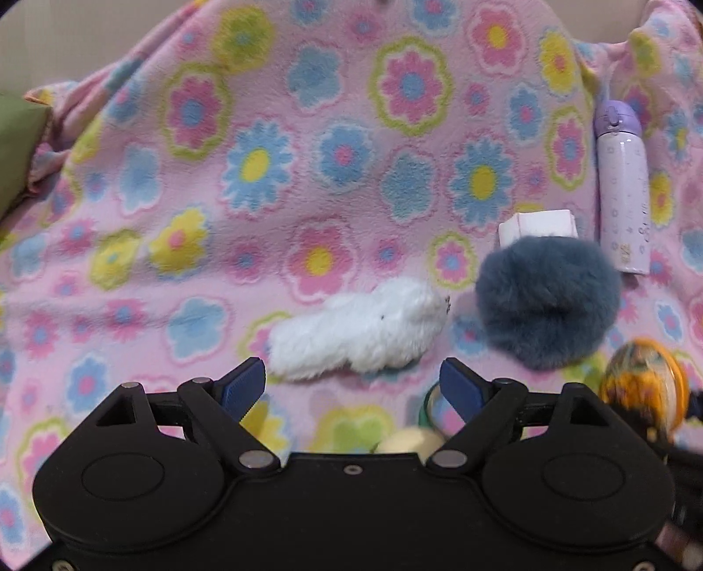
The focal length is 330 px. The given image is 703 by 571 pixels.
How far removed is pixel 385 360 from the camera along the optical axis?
18.9cm

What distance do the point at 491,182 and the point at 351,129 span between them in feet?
0.419

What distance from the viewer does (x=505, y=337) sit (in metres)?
0.207

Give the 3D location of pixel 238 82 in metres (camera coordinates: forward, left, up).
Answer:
(0.211, 0.092, 0.162)

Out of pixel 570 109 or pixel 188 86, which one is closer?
pixel 188 86

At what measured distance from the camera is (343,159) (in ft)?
0.781

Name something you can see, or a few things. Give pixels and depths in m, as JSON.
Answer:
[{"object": "pink floral blanket", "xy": [264, 176], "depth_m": 0.237}, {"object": "white plush toy", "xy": [360, 330], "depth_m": 0.186}]

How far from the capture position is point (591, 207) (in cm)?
27.4

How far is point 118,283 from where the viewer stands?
8.63 inches

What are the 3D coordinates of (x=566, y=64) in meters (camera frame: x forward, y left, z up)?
(0.210, -0.204, 0.214)

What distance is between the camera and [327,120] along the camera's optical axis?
0.230 m

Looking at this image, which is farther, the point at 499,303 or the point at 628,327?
the point at 628,327

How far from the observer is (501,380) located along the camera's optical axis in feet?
0.335

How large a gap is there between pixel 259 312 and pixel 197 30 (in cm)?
23.5

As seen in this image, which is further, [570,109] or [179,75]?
[570,109]

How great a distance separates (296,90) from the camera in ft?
0.728

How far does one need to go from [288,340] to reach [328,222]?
0.103 meters

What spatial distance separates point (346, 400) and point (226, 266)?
0.459 ft
